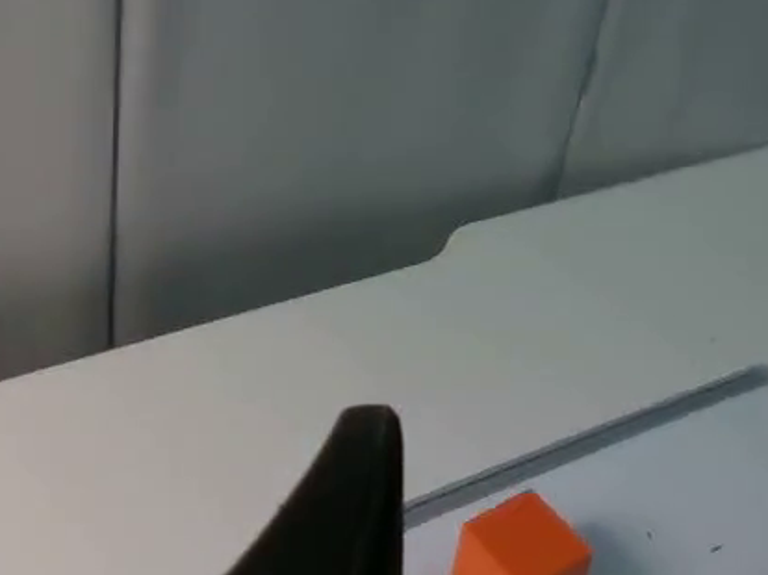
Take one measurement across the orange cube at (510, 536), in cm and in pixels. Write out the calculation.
Actual size ≈ 6.1 cm
Endpoints: (460, 536), (579, 536)
Apparent size = 579 − 460 = 119 px
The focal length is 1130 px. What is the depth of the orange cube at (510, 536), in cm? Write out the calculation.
Depth = focal length × actual size ÷ apparent size = 1130 × 6.1 ÷ 119 = 57.9 cm
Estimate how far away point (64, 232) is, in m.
0.742
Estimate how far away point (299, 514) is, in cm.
8.8
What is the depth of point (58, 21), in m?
0.663
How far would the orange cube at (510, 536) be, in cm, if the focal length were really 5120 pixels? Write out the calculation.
Depth = focal length × actual size ÷ apparent size = 5120 × 6.1 ÷ 119 = 262.5 cm
